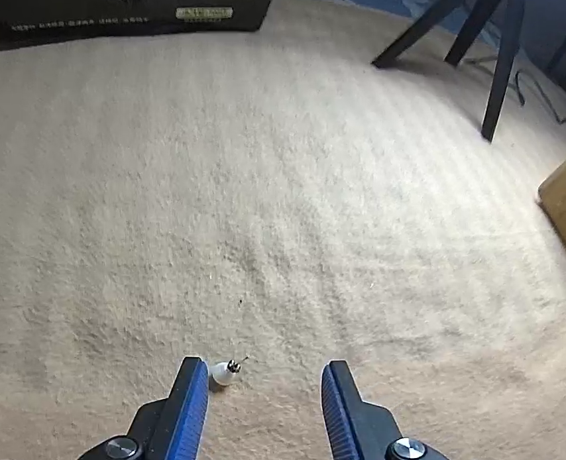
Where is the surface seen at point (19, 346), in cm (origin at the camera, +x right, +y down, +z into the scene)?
(-10.4, 4.4, 13.2)

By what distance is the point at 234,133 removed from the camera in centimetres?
23.4

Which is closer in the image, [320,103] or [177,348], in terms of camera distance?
[177,348]

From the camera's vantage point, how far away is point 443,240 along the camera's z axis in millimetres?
227

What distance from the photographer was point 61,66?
0.239 meters

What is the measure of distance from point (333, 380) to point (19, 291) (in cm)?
13.1

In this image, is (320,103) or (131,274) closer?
(131,274)

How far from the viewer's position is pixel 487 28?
62.5 centimetres

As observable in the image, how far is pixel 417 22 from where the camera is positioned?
320 mm

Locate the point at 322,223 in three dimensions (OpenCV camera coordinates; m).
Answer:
(0.020, -0.003, 0.209)

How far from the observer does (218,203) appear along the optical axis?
19.9cm

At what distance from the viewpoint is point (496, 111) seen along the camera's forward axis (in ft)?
1.052

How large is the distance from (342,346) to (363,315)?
0.020m

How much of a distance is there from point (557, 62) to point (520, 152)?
1776 mm

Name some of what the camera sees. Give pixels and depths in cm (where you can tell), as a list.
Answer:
- small pearl earring (225,373): 14.9 cm
- ring-light tripod (508,34)

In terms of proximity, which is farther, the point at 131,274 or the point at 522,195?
the point at 522,195

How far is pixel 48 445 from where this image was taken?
0.374 feet

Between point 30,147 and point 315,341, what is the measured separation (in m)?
0.180
